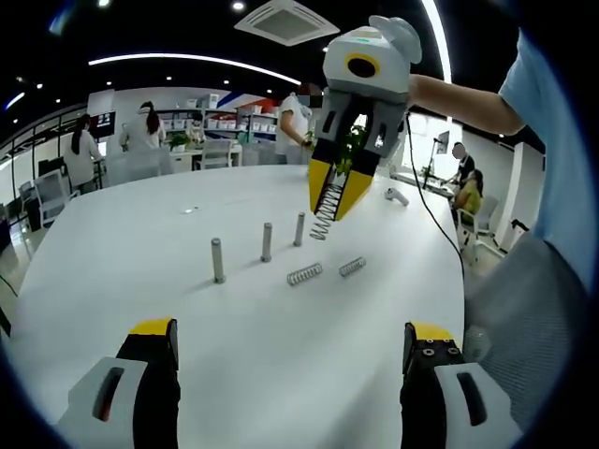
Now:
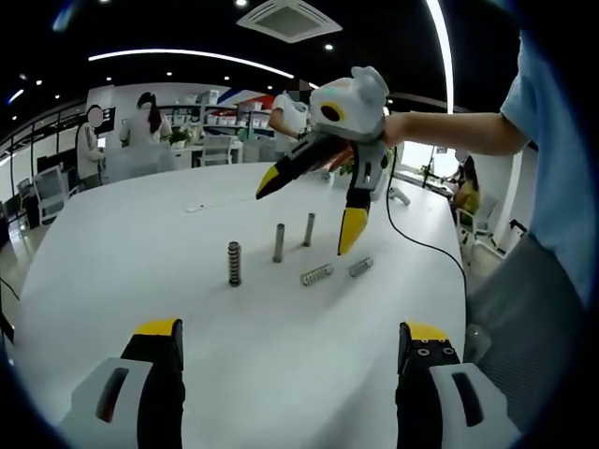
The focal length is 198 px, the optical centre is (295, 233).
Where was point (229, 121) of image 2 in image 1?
[230, 125]
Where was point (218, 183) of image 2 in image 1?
[214, 186]
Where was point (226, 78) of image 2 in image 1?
[226, 82]
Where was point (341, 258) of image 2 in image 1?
[331, 258]
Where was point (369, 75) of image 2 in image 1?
moved
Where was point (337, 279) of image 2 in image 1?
[326, 278]
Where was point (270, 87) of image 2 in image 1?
[269, 91]
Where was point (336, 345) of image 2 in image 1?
[320, 347]
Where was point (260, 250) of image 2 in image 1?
[248, 249]
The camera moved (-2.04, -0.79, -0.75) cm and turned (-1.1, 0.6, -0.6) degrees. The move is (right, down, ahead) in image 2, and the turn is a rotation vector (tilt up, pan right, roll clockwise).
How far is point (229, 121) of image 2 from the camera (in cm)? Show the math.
Match in image 1: (230, 125)
Lens distortion: too large to triangulate
Depth by eye ≈ 491.9 cm
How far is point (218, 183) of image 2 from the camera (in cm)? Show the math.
Match in image 1: (214, 186)
Lens distortion: too large to triangulate
Depth by eye ≈ 67.3 cm
